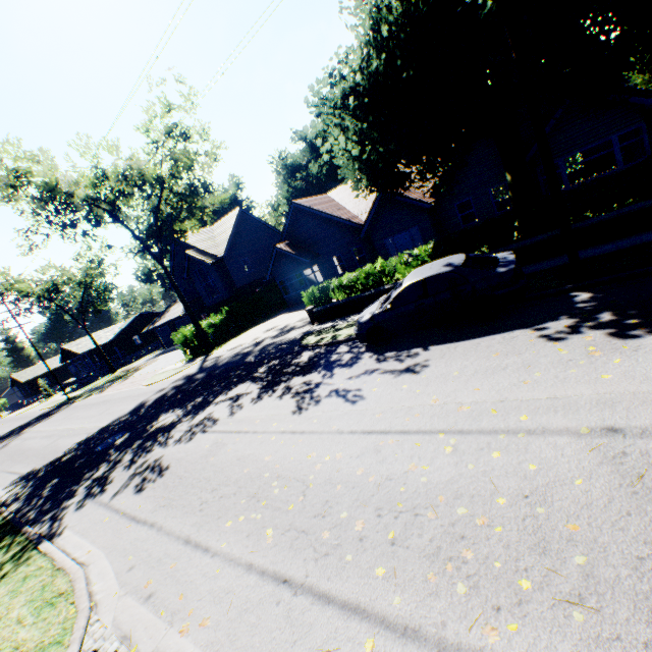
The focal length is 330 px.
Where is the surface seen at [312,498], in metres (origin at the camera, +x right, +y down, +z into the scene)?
(-0.21, 2.63, 4.96)

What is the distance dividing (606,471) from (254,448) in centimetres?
608

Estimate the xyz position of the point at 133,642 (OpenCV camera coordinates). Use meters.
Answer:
(-2.33, 3.84, 3.96)

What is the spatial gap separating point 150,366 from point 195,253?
41.4 feet

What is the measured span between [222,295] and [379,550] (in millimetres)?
32445

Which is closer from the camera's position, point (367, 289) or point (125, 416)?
point (367, 289)

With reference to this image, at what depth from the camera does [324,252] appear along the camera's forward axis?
26688mm

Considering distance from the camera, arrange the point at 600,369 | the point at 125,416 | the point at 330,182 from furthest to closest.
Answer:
1. the point at 330,182
2. the point at 125,416
3. the point at 600,369

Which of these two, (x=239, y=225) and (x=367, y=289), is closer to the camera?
(x=367, y=289)

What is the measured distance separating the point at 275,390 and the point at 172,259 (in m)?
31.9

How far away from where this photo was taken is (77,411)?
25.5 metres

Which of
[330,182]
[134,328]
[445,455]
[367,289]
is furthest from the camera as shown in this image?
[330,182]

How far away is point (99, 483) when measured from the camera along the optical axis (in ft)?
30.8

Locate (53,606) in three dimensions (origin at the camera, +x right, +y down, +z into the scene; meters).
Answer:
(-4.24, 4.37, 5.07)

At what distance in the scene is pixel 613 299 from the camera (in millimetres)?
6691

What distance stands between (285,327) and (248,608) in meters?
17.0

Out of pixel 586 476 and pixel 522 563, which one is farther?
pixel 586 476

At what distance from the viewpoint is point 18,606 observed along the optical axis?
5445mm

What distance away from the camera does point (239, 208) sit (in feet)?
116

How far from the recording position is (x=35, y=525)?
338 inches

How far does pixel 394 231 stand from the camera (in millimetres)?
21922

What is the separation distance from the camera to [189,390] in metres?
15.4

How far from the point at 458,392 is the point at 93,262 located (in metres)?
51.7
